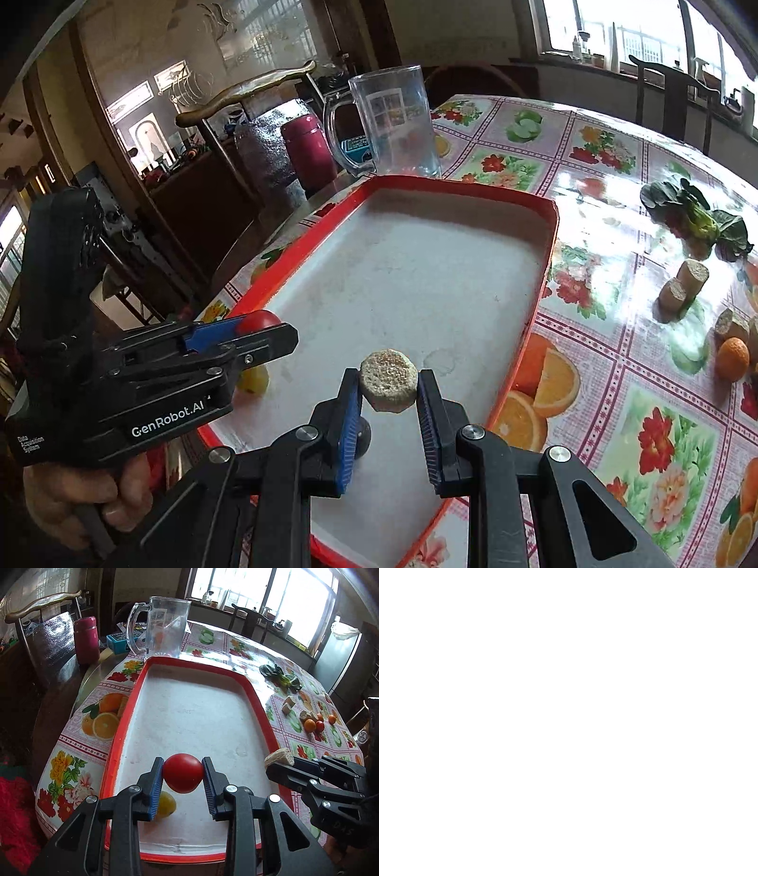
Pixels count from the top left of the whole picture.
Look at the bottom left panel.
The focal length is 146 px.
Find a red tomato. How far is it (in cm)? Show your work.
Location: (183, 773)
Endpoints: (166, 759), (198, 785)
Apparent span = √((198 − 166)² + (785 − 759)²) = 41 px
True span ≈ 3.1 cm
Distance from the camera = focal length × true span ÷ apparent span = 146 × 3.1 ÷ 41 = 11.0 cm
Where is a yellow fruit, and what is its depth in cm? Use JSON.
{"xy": [167, 805], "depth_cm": 11.3}
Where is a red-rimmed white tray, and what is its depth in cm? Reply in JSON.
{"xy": [258, 705], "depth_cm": 23.1}
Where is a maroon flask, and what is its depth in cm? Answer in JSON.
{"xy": [86, 639], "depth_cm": 26.4}
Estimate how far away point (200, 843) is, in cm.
10.9
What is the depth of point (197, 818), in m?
0.127
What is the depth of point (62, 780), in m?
0.120
